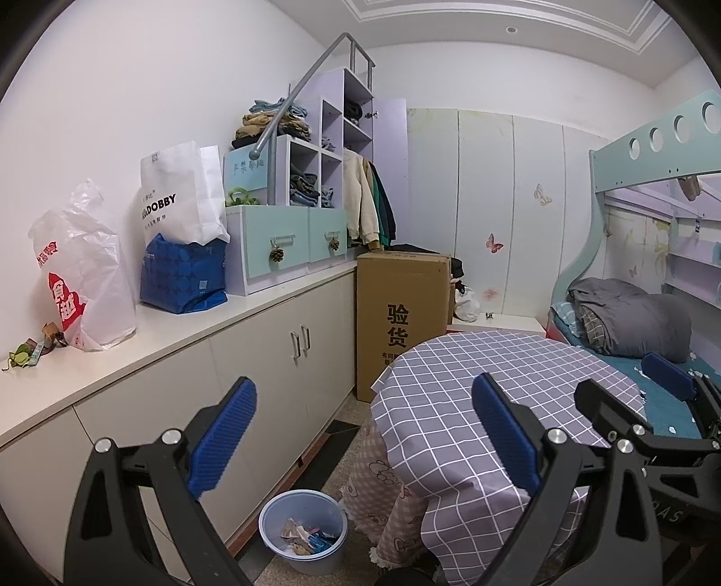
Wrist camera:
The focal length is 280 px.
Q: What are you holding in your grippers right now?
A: Nothing
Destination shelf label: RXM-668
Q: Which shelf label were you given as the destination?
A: The destination shelf label is RXM-668.
Q: the counter seen at 180,343 further than 110 centimetres from cam
A: No.
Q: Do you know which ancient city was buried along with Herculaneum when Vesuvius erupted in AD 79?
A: Pompeii
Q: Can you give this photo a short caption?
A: A bedroom with a long white cabinet, a cloth-covered table and a bunk bed, seen past black and blue grippers.
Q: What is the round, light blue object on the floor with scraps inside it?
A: A trash bin
Q: Where along the depth axis is the cardboard box seen at 401,316, counting from the camera?
A: About 135.5 centimetres.
